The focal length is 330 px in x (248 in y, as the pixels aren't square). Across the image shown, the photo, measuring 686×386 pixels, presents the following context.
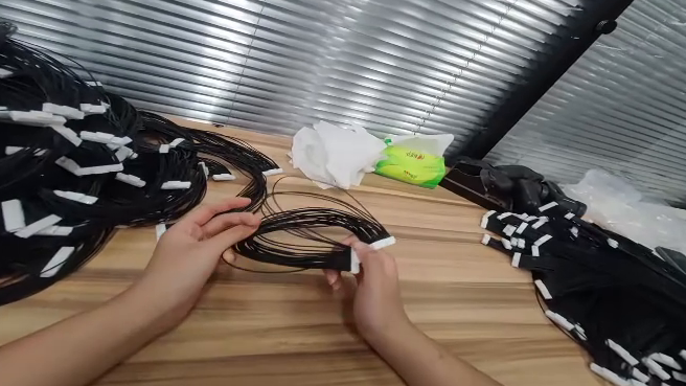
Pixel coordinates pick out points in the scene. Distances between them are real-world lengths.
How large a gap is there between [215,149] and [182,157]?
0.279 ft

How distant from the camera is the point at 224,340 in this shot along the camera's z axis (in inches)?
12.09

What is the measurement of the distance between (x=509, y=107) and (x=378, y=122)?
5475 mm

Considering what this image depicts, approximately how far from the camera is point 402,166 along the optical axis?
1.965ft

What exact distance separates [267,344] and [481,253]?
0.35 meters

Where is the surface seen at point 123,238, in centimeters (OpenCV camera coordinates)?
(-21.3, 5.4, 35.2)

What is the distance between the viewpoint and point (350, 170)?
0.52 meters

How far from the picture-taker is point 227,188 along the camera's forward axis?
45.6 centimetres

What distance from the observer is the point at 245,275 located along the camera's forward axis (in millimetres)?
360

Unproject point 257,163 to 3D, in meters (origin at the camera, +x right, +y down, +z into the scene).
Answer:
(-0.128, -0.062, 0.500)

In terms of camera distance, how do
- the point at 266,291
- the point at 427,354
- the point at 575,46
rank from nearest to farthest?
the point at 427,354
the point at 266,291
the point at 575,46

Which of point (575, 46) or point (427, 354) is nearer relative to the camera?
point (427, 354)

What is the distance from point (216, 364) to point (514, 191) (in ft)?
2.06

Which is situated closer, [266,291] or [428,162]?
[266,291]

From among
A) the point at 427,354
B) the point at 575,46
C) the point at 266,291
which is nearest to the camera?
the point at 427,354

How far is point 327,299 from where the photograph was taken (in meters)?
0.37

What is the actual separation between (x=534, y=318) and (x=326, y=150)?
404 millimetres

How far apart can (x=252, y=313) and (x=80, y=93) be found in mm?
299

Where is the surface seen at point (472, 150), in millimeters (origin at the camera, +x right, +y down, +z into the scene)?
(310, -138, 761)

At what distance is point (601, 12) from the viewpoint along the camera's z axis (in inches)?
18.82

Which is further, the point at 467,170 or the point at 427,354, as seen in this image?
the point at 467,170

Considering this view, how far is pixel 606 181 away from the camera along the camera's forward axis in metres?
0.83

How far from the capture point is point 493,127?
0.69m
